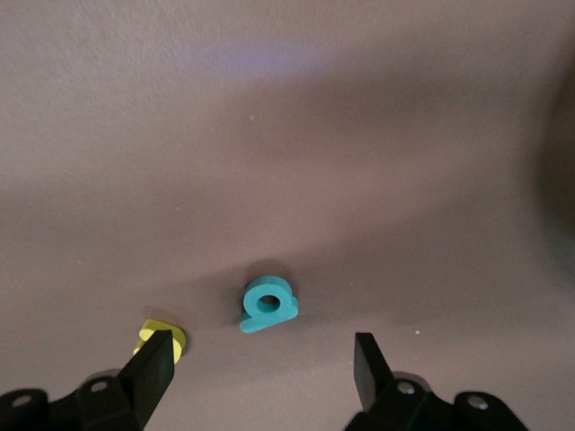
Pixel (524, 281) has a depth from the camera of 17 centimeters.
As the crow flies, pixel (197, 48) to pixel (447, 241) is 14 centimeters.
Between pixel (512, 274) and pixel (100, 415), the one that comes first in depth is pixel (100, 415).
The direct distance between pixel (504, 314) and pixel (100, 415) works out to 18 centimeters.
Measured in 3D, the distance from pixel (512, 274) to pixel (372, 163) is 9 centimeters.
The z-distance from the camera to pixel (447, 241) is 16 centimeters.
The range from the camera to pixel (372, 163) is 15 centimeters.
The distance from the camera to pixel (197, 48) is 13 centimeters.
